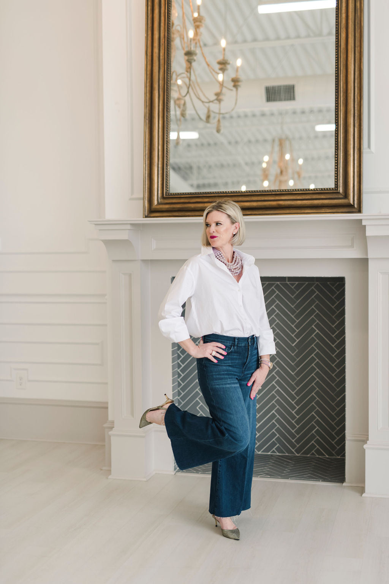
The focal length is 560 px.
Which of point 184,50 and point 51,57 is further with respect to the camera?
point 51,57

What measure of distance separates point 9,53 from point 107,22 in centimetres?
108

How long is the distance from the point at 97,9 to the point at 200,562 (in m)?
3.49

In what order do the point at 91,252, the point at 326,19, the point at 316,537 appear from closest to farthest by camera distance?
1. the point at 316,537
2. the point at 326,19
3. the point at 91,252

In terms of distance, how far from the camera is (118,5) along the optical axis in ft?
11.0

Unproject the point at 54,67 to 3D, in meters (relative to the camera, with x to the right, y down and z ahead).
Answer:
(-0.99, -1.59, 4.00)

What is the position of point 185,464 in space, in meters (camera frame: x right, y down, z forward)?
(-0.04, 0.78, 2.55)

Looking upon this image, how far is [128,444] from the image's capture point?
3.34 metres

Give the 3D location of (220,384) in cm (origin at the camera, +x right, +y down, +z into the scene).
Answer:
(11, 41, 248)

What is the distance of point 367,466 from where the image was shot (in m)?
3.02

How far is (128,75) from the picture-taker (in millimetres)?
3365

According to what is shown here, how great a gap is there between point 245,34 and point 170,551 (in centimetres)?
271

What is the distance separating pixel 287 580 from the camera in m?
2.16

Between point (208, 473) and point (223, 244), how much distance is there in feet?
5.04

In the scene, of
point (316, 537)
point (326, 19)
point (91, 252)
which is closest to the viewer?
point (316, 537)

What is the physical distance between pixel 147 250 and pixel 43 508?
59.5 inches

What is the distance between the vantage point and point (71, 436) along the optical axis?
4.05m

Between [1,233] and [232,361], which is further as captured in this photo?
[1,233]

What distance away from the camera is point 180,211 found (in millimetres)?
3291

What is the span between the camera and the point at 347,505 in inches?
113

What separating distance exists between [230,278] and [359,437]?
1.32 m

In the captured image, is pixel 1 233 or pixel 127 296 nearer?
pixel 127 296

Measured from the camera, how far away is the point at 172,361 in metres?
3.43
